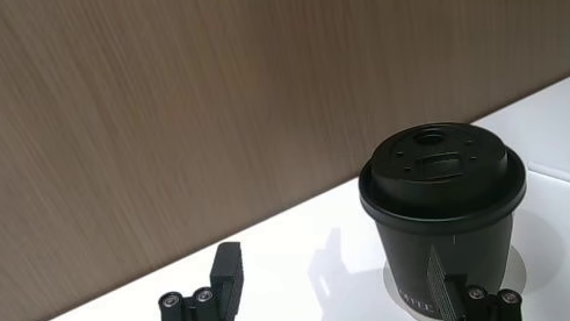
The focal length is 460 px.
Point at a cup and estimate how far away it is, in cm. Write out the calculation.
Position in the image: (442, 186)
Endpoints: (382, 240), (524, 181)
Apparent size = sqrt((524 - 382)^2 + (240 - 181)^2) = 154 px
True size ≈ 7.5 cm
Distance = focal length * true size / apparent size = 460 * 7.5 / 154 = 22.4 cm
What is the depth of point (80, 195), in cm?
33.9
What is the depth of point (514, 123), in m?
0.441
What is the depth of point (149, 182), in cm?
35.5
